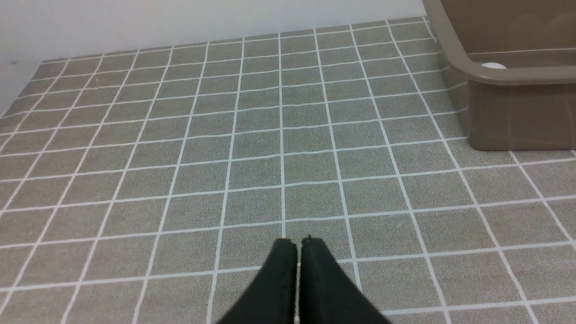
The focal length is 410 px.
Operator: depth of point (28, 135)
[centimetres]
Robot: 41.5cm
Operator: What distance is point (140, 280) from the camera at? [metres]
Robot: 0.278m
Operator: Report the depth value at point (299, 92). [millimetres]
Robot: 444mm
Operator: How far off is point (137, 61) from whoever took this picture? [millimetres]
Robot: 521mm
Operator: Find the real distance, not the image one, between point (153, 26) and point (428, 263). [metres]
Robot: 0.450m
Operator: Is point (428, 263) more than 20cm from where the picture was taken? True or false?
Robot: true
